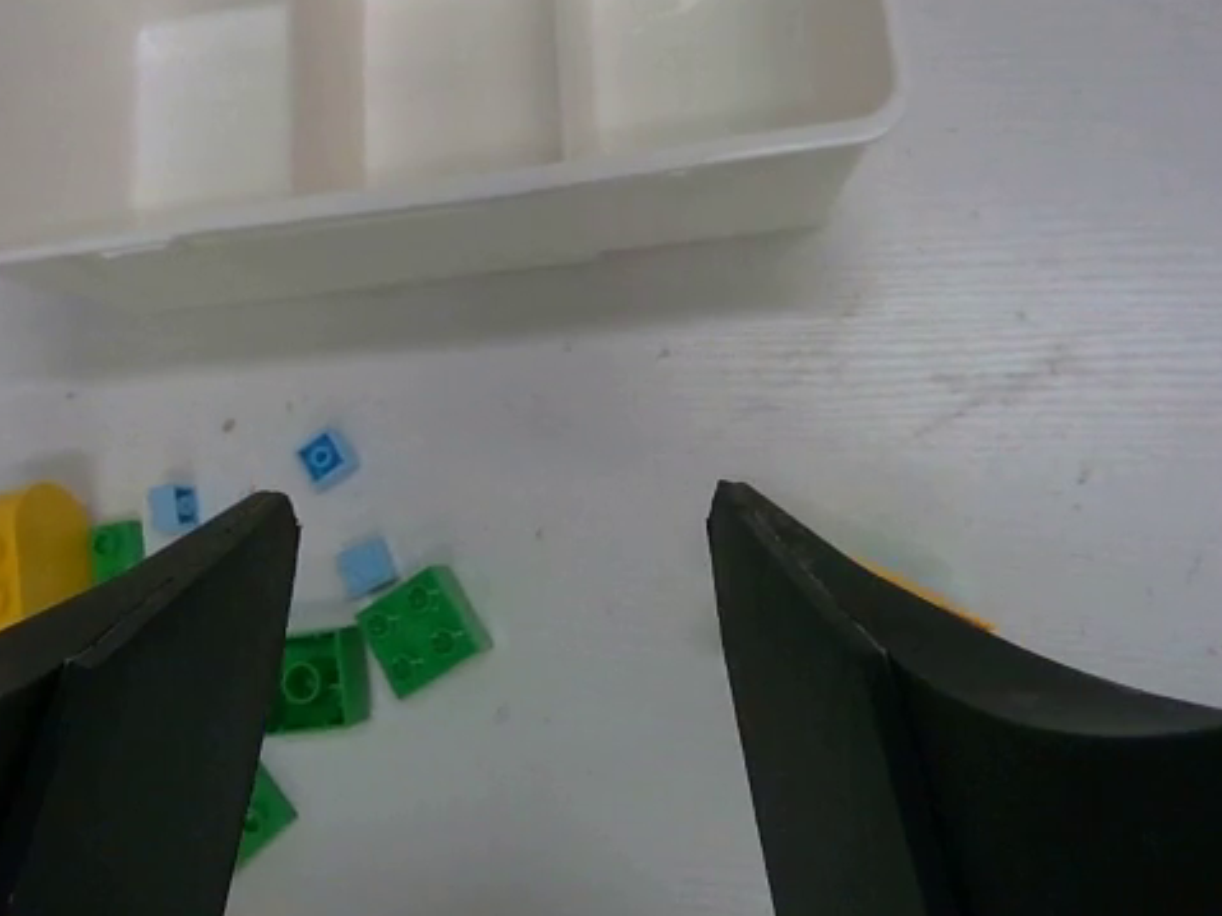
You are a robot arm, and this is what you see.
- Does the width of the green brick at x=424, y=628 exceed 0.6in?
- yes
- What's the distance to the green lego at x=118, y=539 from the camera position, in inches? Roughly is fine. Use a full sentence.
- The range from the camera to the green lego at x=118, y=539 is 14in.
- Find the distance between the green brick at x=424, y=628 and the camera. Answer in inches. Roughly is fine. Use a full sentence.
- From the viewpoint of this photo, the green brick at x=424, y=628 is 13in away.
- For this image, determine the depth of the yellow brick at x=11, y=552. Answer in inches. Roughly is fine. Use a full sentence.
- The yellow brick at x=11, y=552 sits 13in from the camera.
